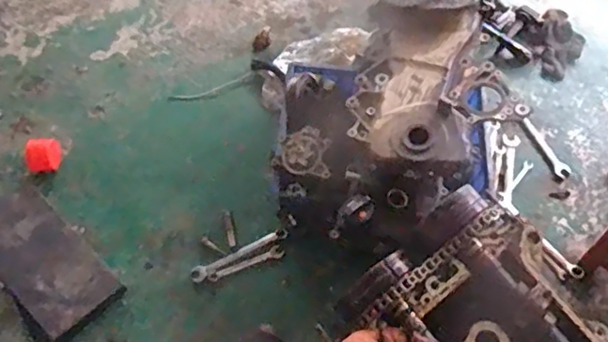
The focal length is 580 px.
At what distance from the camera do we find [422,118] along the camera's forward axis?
1.045 meters

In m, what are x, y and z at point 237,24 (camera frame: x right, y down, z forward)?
(-0.166, -0.367, 1.464)

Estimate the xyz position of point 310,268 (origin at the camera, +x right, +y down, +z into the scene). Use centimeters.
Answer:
(1.4, 18.9, 112.6)

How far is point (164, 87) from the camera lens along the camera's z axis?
4.507 ft

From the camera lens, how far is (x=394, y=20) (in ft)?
3.890

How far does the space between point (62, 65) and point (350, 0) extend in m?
0.729

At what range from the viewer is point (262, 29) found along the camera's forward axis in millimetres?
1445

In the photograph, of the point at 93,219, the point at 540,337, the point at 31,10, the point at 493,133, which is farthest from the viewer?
the point at 31,10

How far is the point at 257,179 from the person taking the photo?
4.079ft

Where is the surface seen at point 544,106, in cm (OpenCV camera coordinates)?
(57.0, -15.2, 135.1)

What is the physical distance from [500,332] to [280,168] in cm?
66.0

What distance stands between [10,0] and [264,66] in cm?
65.6

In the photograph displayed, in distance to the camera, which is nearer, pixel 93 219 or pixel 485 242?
pixel 485 242

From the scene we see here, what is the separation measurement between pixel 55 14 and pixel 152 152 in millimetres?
484

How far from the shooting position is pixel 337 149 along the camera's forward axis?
1097 mm

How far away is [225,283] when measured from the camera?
3.746 ft

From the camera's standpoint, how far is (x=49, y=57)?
1.429 metres

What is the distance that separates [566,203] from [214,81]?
0.838 meters

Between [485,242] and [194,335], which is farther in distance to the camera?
[194,335]

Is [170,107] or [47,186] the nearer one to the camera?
[47,186]

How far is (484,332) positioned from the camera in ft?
1.750

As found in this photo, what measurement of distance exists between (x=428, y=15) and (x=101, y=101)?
2.506ft

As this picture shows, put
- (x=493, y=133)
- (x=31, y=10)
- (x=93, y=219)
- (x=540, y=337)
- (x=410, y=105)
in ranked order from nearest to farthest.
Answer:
(x=540, y=337) < (x=410, y=105) < (x=93, y=219) < (x=493, y=133) < (x=31, y=10)
